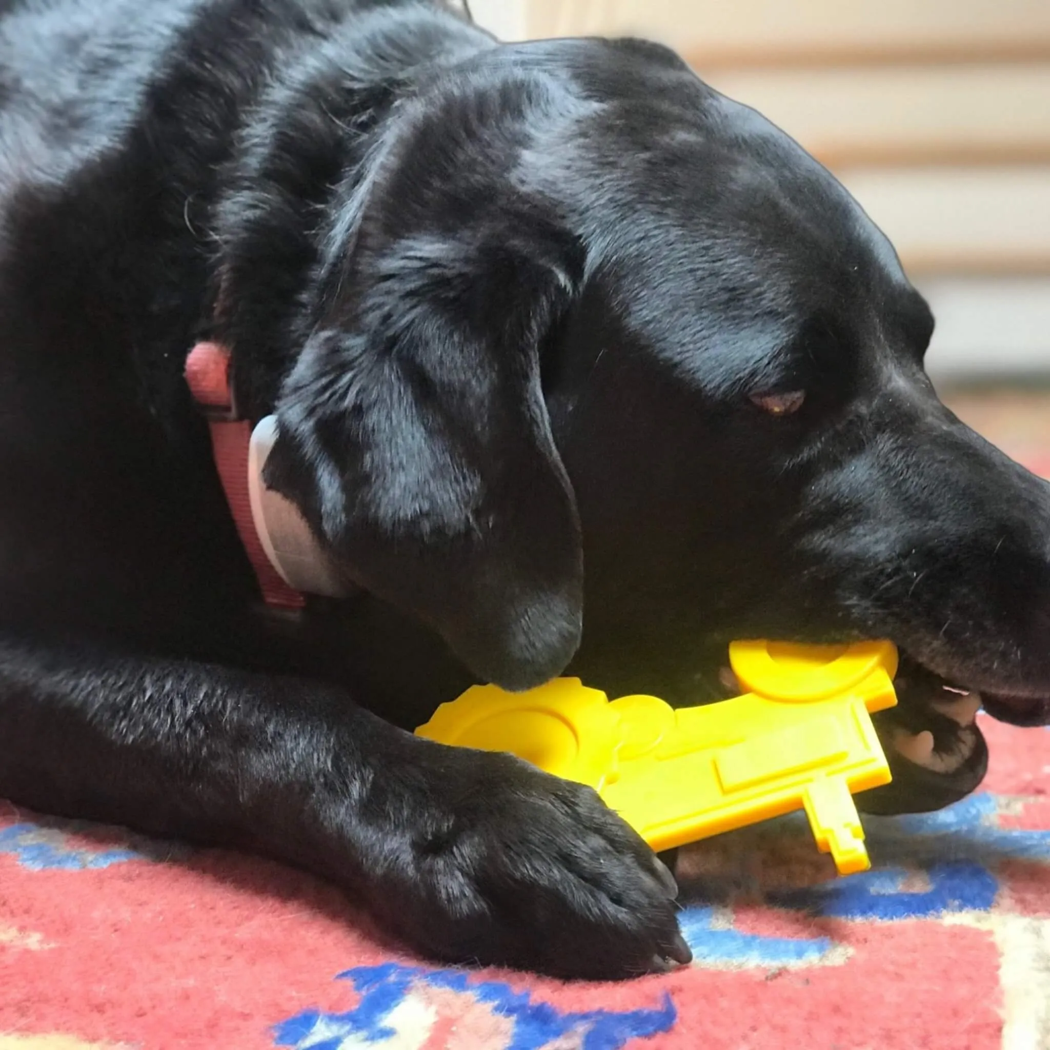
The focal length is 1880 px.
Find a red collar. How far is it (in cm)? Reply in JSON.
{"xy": [234, 462], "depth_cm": 58.8}
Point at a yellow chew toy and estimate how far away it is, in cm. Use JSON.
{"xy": [710, 742], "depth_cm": 51.4}
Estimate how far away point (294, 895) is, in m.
0.53
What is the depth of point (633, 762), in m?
0.52
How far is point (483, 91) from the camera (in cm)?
58.3
